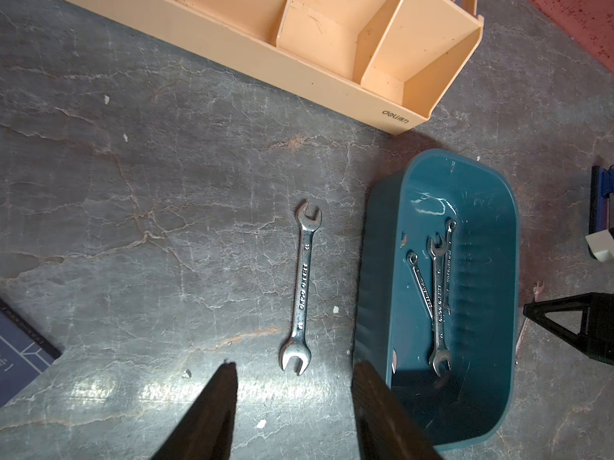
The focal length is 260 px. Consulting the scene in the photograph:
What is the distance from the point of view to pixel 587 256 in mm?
481

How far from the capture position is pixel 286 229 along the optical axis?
0.809 ft

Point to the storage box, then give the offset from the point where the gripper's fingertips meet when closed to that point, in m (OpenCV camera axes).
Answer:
(368,259), offset (0.064, -0.023, 0.162)

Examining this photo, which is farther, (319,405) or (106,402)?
(319,405)

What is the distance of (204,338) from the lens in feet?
0.695

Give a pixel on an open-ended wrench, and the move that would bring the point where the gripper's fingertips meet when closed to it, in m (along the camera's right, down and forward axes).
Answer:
(304, 286), offset (0.001, 0.001, 0.151)

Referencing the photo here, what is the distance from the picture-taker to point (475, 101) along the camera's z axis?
37.4cm

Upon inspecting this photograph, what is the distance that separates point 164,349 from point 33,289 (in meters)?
0.095

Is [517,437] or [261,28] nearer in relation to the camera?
[261,28]

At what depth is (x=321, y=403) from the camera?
0.833ft

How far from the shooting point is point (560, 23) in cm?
48.7

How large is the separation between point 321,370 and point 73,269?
0.730 feet

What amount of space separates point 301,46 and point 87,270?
0.240 metres

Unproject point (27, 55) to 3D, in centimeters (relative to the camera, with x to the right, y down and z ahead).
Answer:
(-19.7, -11.5, 17.1)

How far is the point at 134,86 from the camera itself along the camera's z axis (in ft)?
0.650

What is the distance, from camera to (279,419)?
0.235 meters

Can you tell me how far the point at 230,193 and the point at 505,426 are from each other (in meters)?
0.465

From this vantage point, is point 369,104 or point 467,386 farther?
point 467,386

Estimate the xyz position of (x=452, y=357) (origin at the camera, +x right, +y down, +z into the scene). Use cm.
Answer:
(17.1, 14.1, 31.5)
